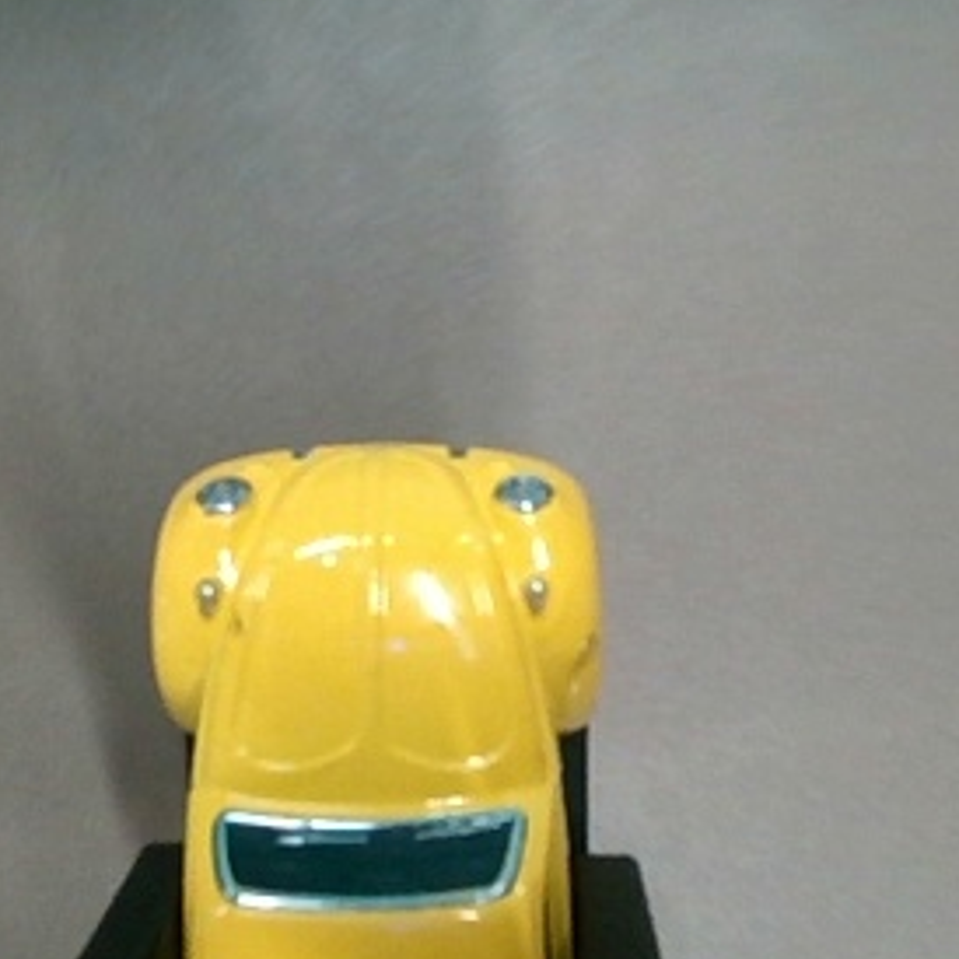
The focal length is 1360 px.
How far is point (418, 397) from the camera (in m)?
0.198
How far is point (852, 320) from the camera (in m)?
0.203
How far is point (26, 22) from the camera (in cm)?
18.4
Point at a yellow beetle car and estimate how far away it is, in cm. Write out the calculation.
Location: (372, 607)
Edges: (183, 866), (568, 866)
Span in pixels = 568 - 183 = 385 px
True span ≈ 3.8 cm
Depth = focal length × true span / span in pixels = 1360 × 3.8 / 385 = 13.4 cm
